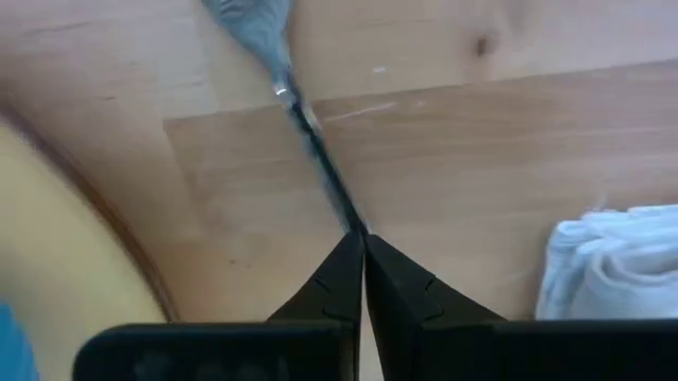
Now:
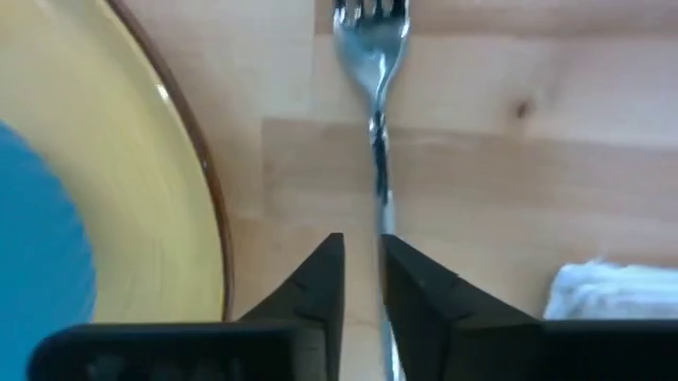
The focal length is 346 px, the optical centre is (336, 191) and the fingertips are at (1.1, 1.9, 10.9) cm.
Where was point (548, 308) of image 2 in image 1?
[546, 273]
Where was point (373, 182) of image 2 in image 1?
[319, 173]
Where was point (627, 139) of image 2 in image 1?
[619, 60]
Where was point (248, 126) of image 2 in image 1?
[150, 132]
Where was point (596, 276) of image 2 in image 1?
[596, 230]
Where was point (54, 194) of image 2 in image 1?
out of view
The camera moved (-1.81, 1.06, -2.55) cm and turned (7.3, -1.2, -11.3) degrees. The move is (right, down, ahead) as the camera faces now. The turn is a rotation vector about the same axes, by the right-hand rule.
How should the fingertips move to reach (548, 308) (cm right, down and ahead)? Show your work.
Same point in image 1: (546, 273)
Lens distortion: small
With the camera's turn undone = (546, 273) rotated by (-7.3, 1.2, 11.3) degrees = (540, 366)
Disparity in y = 366 - 308 = 58 px
Pixels from centre = 366 - 191 = 175 px
Depth = (focal length × move down - pixels from centre × move ahead) / disparity = (346 × 1.06 - 175 × (-2.55)) / 58 = (366.76 - (-446.25)) / 58 = 813.01 / 58 = 14.0 cm
Right of the camera = (x - centre x) × depth / focal length = (548 - 336) × 14.0 / 346 = 8.6 cm
Down from the camera = (y - centre y) × depth / focal length = (308 - 191) × 14.0 / 346 = 4.7 cm
From the fingertips = (right, down, depth) - fingertips = (8.6, 4.7, 14.0) - (1.1, 1.9, 10.9) = (7.5, 2.8, 3.1) cm
If I closed now, would that point be between the fingertips? no
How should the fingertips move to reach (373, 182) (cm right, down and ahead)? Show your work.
Same point in image 1: (319, 173)
Lens distortion: small
With the camera's turn undone = (319, 173) rotated by (-7.3, 1.2, 11.3) degrees = (326, 215)
Disparity in x = 326 - 373 = -47 px
Pixels from centre = 326 - 336 = -10 px
Depth = (focal length × move right - pixels from centre × move ahead) / disparity = (346 × (-1.81) - (-10) × (-2.55)) / (-47) = (-626.26 - 25.5) / (-47) = -651.76 / (-47) = 13.9 cm
Right of the camera = (x - centre x) × depth / focal length = (373 - 336) × 13.9 / 346 = 1.5 cm
Down from the camera = (y - centre y) × depth / focal length = (182 - 191) × 13.9 / 346 = -0.4 cm
From the fingertips = (right, down, depth) - fingertips = (1.5, -0.4, 13.9) - (1.1, 1.9, 10.9) = (0.4, -2.3, 3.0) cm
If I closed now, would that point be between the fingertips? no
